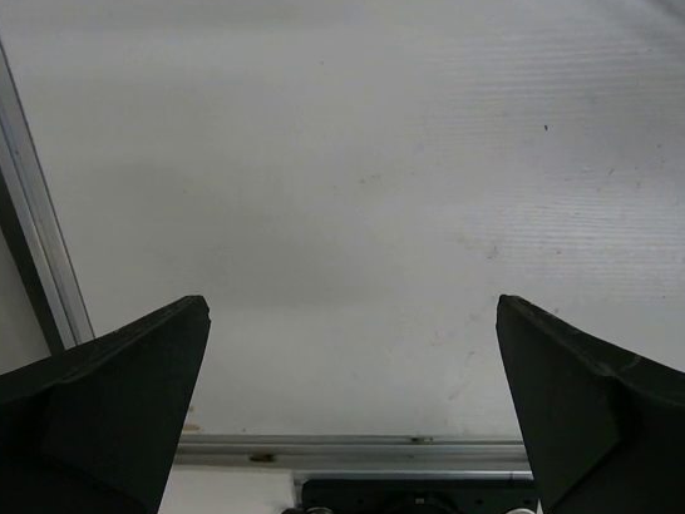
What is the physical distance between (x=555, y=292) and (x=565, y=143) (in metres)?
0.099

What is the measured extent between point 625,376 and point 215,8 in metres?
0.261

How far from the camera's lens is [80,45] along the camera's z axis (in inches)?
10.78

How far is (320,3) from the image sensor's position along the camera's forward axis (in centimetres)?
25.4

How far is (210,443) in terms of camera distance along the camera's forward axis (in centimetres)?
40.8

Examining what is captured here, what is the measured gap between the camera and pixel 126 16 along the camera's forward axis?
265 millimetres

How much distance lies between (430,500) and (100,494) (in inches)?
14.42

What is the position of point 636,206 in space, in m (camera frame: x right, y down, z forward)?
(0.179, -0.031, 0.287)

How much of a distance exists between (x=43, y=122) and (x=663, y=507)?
0.338 m

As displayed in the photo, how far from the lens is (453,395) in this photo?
1.184 ft

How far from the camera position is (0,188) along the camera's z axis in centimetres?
36.4

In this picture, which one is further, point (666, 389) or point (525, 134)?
point (525, 134)

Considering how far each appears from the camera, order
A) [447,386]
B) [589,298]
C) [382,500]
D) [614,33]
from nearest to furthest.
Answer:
[614,33]
[589,298]
[447,386]
[382,500]

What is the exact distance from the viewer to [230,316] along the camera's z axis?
34.5cm

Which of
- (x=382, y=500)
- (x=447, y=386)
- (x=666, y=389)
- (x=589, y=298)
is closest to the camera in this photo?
(x=666, y=389)

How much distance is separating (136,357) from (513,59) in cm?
23.9

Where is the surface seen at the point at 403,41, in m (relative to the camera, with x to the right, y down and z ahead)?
(0.033, -0.115, 0.259)

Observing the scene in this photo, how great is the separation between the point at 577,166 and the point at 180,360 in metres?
0.247

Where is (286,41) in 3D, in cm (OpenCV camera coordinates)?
(-3.0, -11.6, 26.4)

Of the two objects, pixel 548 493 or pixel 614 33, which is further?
pixel 614 33

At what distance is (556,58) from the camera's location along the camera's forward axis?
0.255 meters

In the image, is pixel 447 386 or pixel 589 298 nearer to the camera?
pixel 589 298

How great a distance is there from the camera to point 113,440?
0.325 ft
